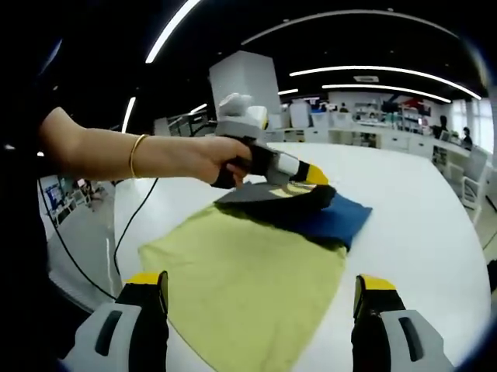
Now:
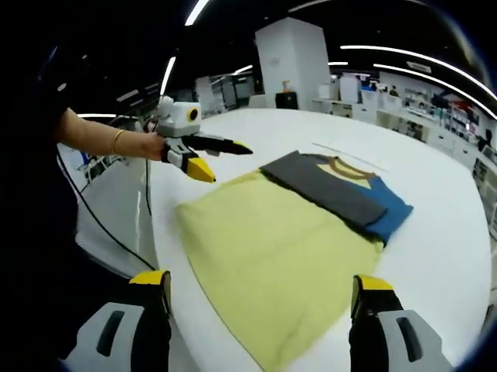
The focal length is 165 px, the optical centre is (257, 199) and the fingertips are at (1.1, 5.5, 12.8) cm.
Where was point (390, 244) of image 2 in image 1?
[354, 248]
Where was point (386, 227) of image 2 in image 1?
[347, 232]
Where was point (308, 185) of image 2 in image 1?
[262, 210]
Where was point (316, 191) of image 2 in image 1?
[270, 214]
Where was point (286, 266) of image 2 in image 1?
[250, 289]
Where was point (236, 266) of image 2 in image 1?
[201, 297]
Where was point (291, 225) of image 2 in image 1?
[250, 250]
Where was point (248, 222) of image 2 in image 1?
[206, 254]
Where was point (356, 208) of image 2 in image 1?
[313, 220]
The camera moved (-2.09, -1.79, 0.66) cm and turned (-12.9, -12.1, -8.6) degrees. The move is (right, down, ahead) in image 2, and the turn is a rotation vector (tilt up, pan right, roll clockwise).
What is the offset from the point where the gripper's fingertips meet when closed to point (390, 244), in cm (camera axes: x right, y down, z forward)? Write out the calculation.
Same point in image 1: (354, 248)
Lens distortion: too large to triangulate
Depth by eye ≈ 19.6 cm
Right of the camera ≈ 21.7 cm
Down from the camera ≈ 7.3 cm
Offset = (right, down, depth) − fingertips = (21.7, 7.3, 19.6) − (1.1, 5.5, 12.8) = (20.6, 1.8, 6.8) cm
If I closed now, would that point be between the fingertips? no
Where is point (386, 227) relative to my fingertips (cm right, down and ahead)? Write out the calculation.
Same point in image 1: (347, 232)
Lens distortion: too large to triangulate
Depth by eye ≈ 20.7 cm
Right of the camera ≈ 21.0 cm
Down from the camera ≈ 4.5 cm
Offset = (right, down, depth) − fingertips = (21.0, 4.5, 20.7) − (1.1, 5.5, 12.8) = (19.9, -1.0, 7.9) cm
If I closed now, would that point be between the fingertips? no
